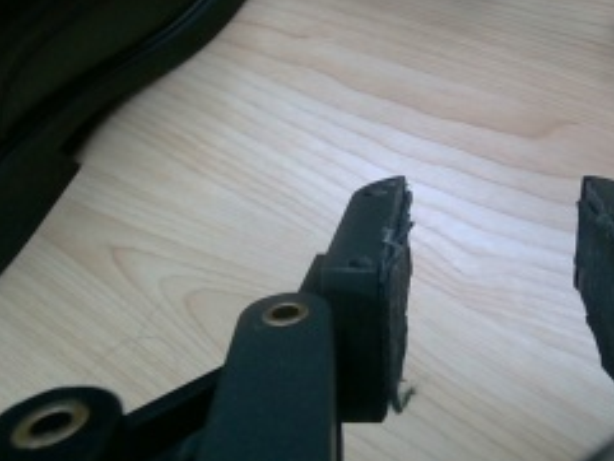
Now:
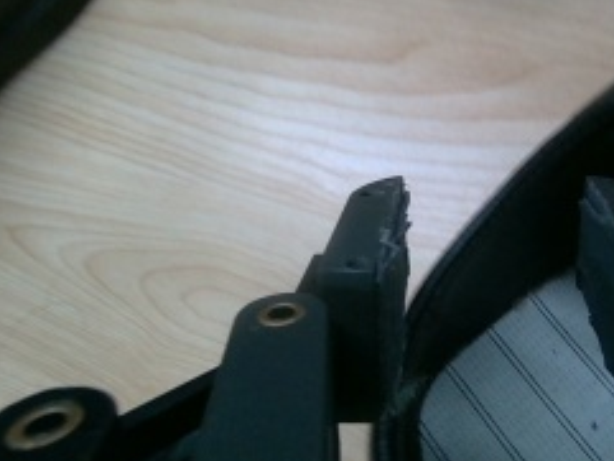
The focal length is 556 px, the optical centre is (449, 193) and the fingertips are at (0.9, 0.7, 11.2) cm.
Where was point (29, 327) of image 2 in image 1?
[118, 358]
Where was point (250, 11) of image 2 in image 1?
[387, 61]
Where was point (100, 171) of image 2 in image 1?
[212, 204]
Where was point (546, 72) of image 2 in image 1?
out of view
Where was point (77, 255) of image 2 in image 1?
[178, 290]
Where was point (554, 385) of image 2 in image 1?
out of view
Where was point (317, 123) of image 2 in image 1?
[448, 191]
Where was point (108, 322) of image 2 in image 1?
[199, 366]
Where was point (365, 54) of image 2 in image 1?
[506, 125]
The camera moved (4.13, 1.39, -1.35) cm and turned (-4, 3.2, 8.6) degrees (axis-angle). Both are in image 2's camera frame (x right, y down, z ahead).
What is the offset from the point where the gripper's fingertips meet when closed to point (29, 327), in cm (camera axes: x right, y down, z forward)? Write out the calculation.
In image 1: (118, 358)
Lens distortion: small
Corrected for the turn = (118, 358) rotated by (4, -3.2, -8.6) degrees = (109, 372)
Disparity in x = 109 - 29 = 80 px
Pixels from centre = 109 - 449 = -340 px
Depth = (focal length * move right - pixels from centre * move ahead) / disparity = (556 * 4.13 - (-340) * (-1.35)) / 80 = (2296.28 - 459) / 80 = 1837.28 / 80 = 23.0 cm
Right of the camera ≈ -17.6 cm
Down from the camera ≈ 5.6 cm
Offset = (right, down, depth) - fingertips = (-17.6, 5.6, 23.0) - (0.9, 0.7, 11.2) = (-18.5, 4.9, 11.8) cm
Is that point where the fingertips would close? no
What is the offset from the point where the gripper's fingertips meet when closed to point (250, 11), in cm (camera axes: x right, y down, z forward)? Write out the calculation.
In image 1: (387, 61)
Lens distortion: small
Corrected for the turn = (387, 61) rotated by (4, -3.2, -8.6) degrees = (331, 32)
Disparity in x = 331 - 250 = 81 px
Pixels from centre = 331 - 449 = -118 px
Depth = (focal length * move right - pixels from centre * move ahead) / disparity = (556 * 4.13 - (-118) * (-1.35)) / 81 = (2296.28 - 159.3) / 81 = 2136.98 / 81 = 26.4 cm
Right of the camera = (x - centre x) * depth / focal length = (250 - 449) * 26.4 / 556 = -9.4 cm
Down from the camera = (y - centre y) * depth / focal length = (11 - 193) * 26.4 / 556 = -8.6 cm
Offset = (right, down, depth) - fingertips = (-9.4, -8.6, 26.4) - (0.9, 0.7, 11.2) = (-10.3, -9.3, 15.2) cm
Is that point where the fingertips would close? no
